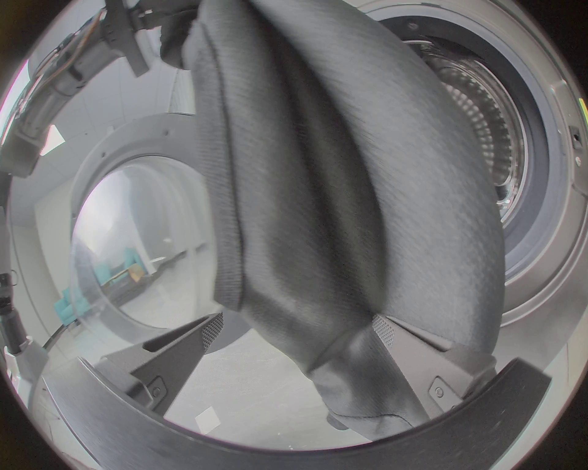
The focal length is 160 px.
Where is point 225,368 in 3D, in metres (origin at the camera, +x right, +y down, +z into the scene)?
(-0.244, 0.479, 0.433)

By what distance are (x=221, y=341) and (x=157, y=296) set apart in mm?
144

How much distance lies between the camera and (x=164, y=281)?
0.213 meters

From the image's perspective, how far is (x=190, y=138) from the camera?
0.623 feet

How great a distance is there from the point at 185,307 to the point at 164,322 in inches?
2.54

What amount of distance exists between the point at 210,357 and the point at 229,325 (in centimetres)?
46.6

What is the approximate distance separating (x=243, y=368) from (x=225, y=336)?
1.047 feet

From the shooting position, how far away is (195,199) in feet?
0.657

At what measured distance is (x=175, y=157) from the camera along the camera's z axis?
18.8 cm

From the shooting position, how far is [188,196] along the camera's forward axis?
19.7 cm

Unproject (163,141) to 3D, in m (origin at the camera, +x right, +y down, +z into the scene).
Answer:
(-0.198, -0.140, 0.178)

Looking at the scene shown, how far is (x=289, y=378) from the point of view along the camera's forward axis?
36.1 cm

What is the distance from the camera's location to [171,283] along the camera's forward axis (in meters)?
0.217

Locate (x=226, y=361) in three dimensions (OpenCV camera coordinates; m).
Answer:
(-0.251, 0.473, 0.462)

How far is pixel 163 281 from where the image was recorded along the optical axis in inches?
8.36

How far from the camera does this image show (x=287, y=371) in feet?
1.268
